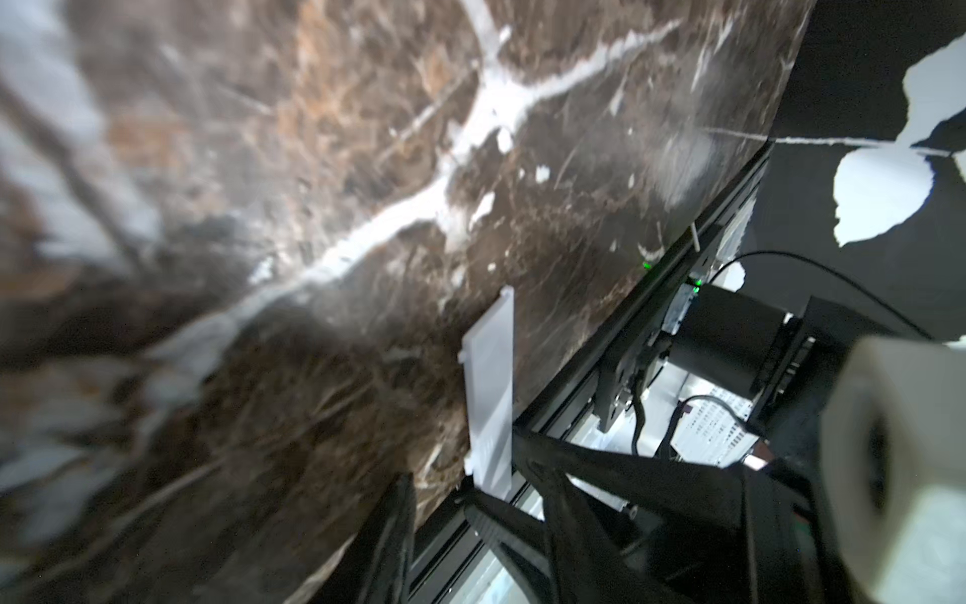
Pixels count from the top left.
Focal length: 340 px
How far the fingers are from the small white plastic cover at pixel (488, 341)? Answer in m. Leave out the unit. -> 0.038
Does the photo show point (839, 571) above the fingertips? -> no
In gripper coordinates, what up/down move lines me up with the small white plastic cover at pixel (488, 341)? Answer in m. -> up 0.031
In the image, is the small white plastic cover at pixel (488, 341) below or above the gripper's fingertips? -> above
